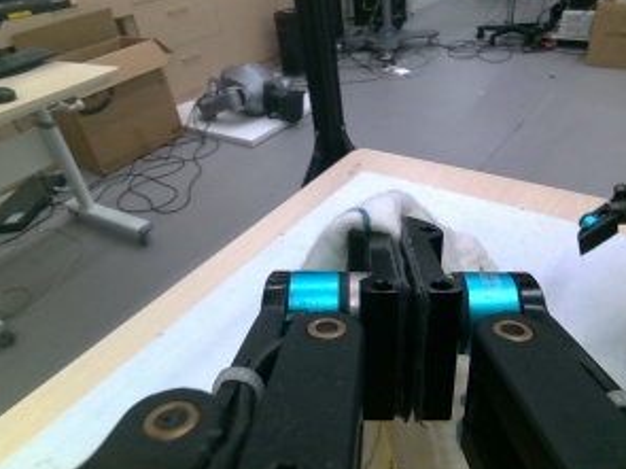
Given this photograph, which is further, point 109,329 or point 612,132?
point 612,132

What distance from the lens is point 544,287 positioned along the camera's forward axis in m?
0.48

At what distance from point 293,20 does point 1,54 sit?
6.084 ft

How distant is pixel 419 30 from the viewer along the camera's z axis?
3.56 meters

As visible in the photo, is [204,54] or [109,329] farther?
[204,54]

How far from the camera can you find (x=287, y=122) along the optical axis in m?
2.52

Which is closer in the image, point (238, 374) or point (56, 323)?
point (238, 374)

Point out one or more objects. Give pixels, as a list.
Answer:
- cloth [374, 204]

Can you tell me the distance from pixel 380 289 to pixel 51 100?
1.52 meters

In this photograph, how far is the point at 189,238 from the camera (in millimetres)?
1791

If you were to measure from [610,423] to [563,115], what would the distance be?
8.424 ft

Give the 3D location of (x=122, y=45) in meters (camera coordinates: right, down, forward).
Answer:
(-0.993, -0.988, 2.471)

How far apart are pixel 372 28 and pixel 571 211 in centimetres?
346.3

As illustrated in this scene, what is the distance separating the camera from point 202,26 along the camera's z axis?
111.81 inches

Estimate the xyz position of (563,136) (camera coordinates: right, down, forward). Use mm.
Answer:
(1154, -450, 2035)

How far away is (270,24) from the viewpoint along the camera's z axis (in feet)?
10.67

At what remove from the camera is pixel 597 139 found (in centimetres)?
198.2

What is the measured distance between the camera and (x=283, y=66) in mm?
3299
